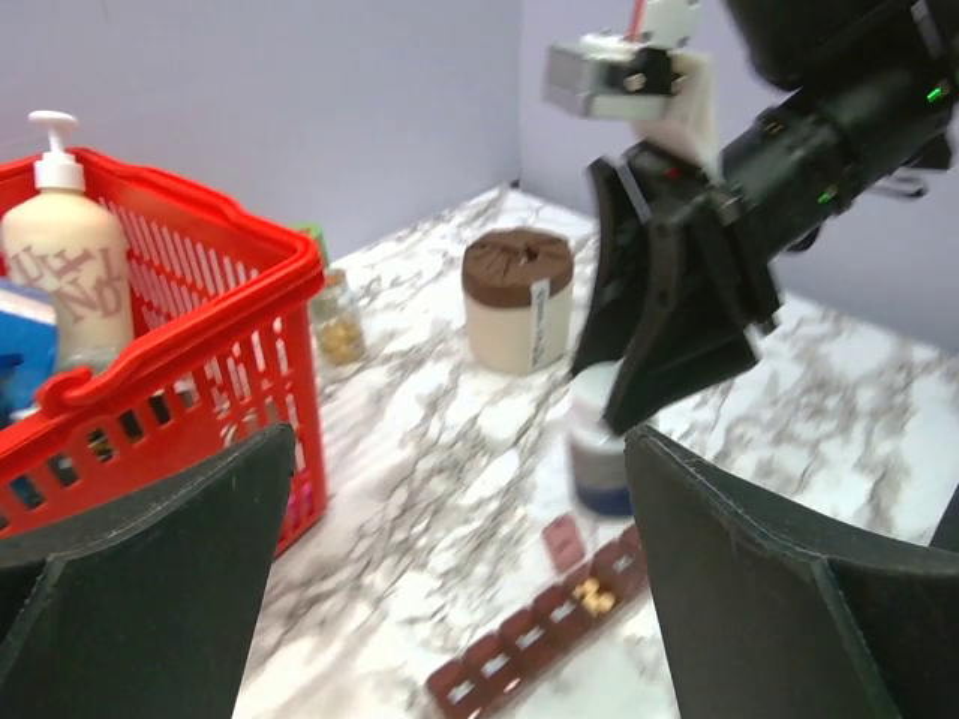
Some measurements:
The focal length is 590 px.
- how far forward must the claw go to be level with the white bottle at (65, 243)
Tell me briefly.
- 25.8 cm or so.
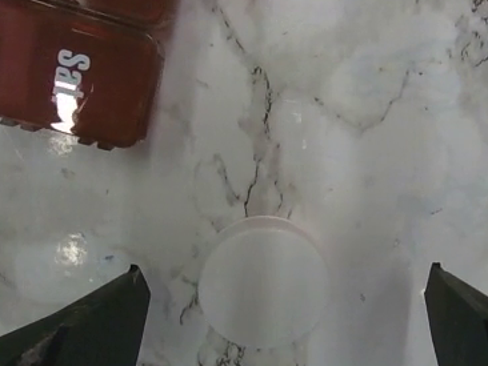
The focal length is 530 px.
- how far forward must the claw go to be level with the marble
Tell me briefly.
- 4.8 cm or so.
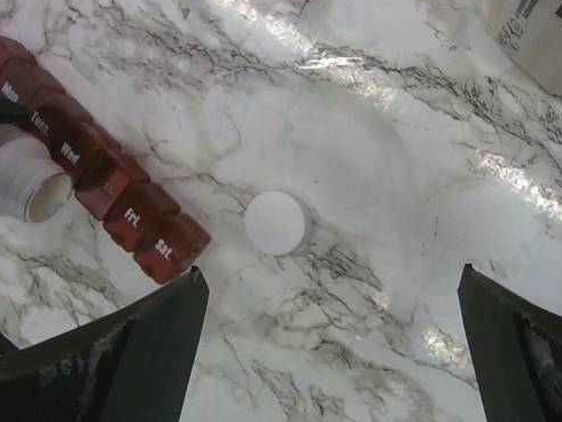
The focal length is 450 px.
- how far forward must the claw go to be level with the marble
Tell me briefly.
- 15.3 cm or so.
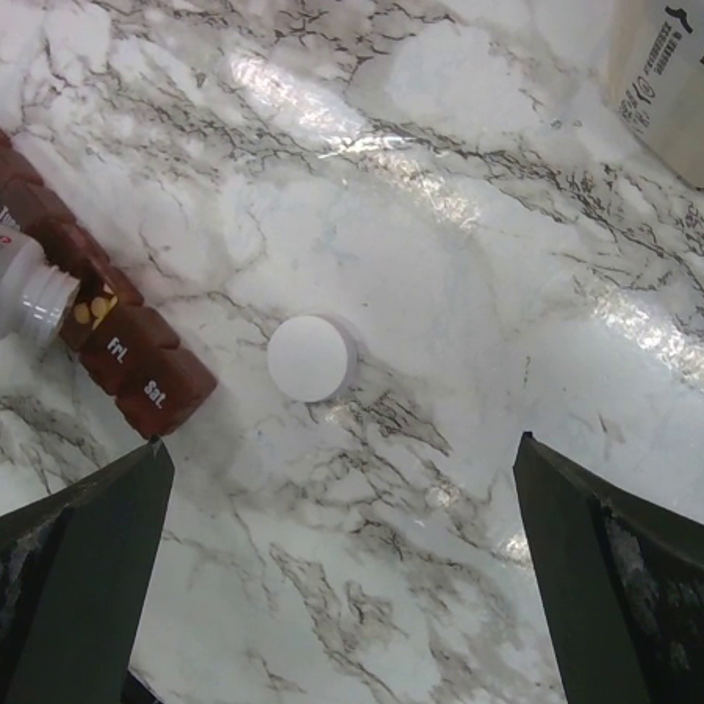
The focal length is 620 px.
- how far forward must the claw go to be level with the marble
Tell me briefly.
- 15.5 cm or so.
